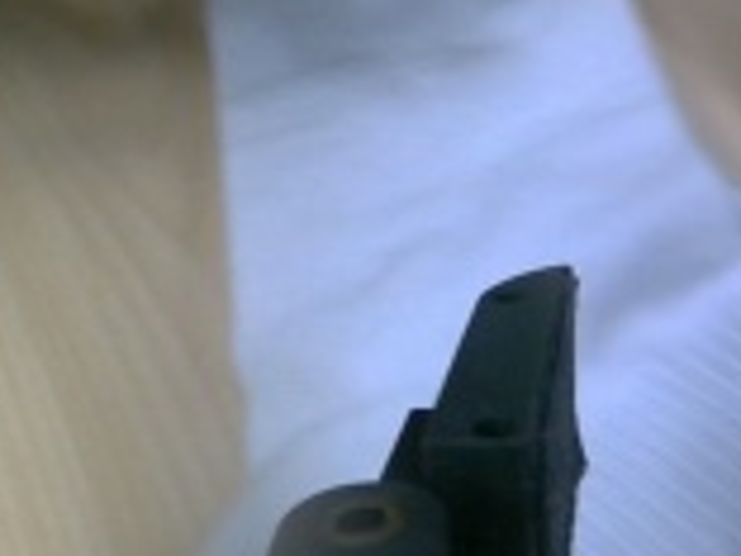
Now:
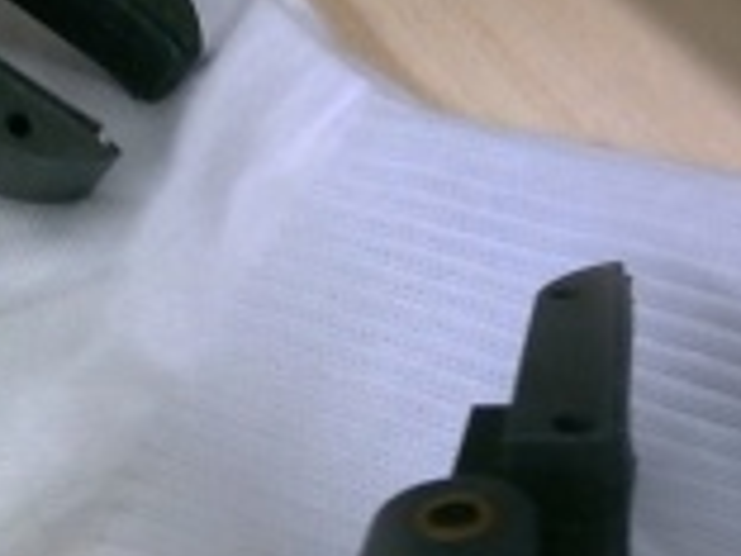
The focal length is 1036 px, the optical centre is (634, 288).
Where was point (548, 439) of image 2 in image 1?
on the gripper
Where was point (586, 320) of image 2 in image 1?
on the gripper
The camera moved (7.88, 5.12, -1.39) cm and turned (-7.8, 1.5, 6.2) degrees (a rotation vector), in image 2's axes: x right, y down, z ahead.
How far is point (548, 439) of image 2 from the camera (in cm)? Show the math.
Same point in image 1: it moves with the camera, so can't triangulate
Depth ≈ 7.2 cm
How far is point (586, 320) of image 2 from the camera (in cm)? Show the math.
Same point in image 1: it moves with the camera, so can't triangulate
Depth ≈ 8.9 cm
